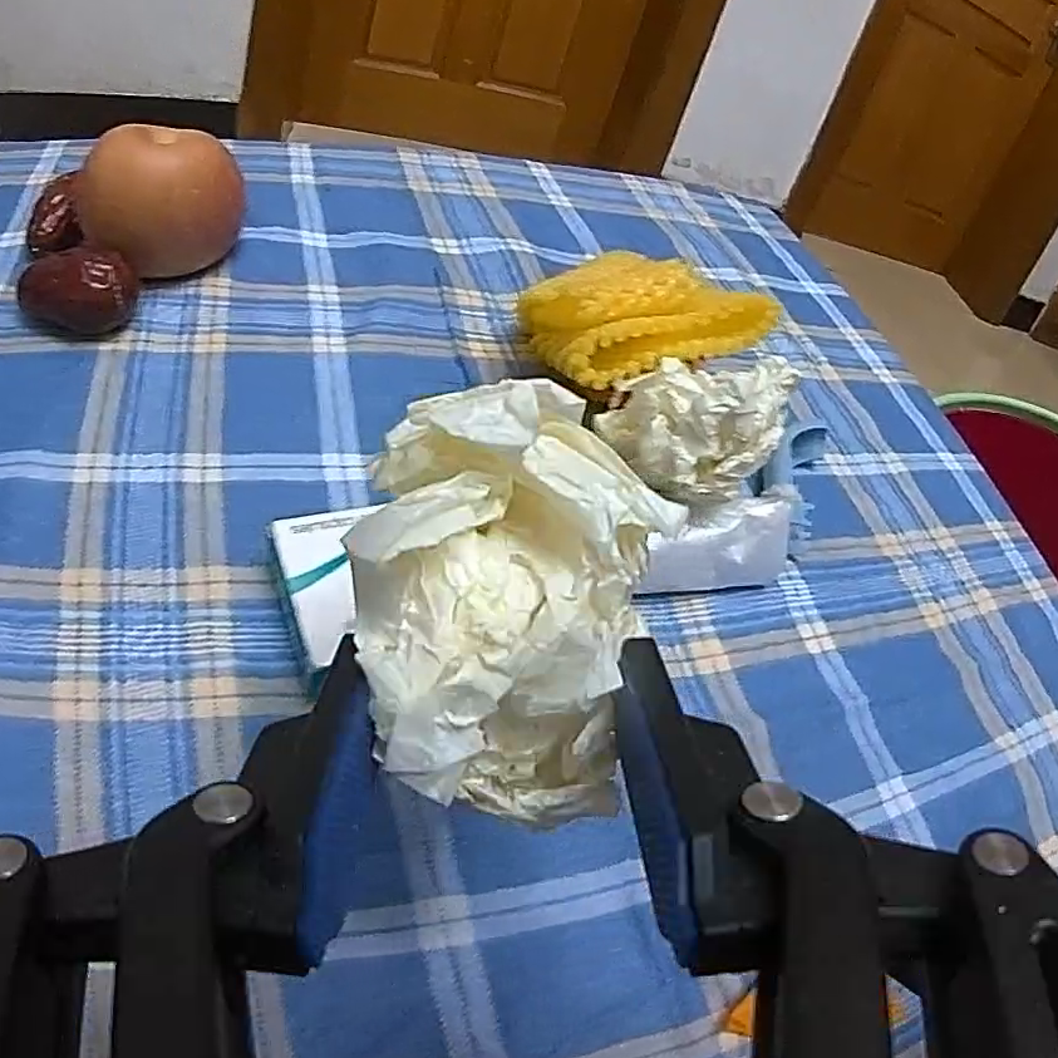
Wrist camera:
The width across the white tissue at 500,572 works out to 4.4 centimeters.
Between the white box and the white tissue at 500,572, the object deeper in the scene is the white box.
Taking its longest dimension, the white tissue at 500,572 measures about 6.6 centimeters.
